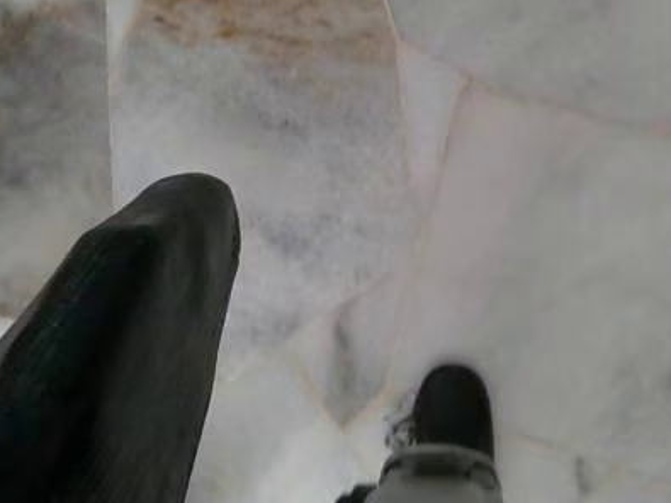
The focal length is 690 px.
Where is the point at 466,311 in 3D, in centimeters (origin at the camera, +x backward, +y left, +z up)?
(-65.4, -12.5, -5.7)

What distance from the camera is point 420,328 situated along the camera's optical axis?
662mm

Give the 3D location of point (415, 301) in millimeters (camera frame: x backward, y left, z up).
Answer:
(-663, -78, -48)

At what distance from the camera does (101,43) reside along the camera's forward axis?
29.16 inches

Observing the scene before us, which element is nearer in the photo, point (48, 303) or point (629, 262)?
point (48, 303)

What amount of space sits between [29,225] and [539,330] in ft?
1.754

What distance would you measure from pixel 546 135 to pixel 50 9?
1.814ft

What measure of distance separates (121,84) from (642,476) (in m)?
0.646

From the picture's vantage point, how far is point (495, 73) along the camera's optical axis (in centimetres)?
65.2

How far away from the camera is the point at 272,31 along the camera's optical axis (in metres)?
0.700

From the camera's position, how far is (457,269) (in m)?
0.656

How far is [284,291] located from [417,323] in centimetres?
13.5

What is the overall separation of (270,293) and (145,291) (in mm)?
626

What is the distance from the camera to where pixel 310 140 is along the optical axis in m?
0.689

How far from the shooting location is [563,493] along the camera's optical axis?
636 millimetres

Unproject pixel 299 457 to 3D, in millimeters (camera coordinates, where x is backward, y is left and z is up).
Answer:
(-684, 33, -197)

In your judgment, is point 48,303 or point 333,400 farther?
point 333,400

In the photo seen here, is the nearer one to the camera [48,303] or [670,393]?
[48,303]

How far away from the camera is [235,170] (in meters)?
0.705

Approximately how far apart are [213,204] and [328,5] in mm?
645

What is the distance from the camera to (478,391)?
0.644 meters
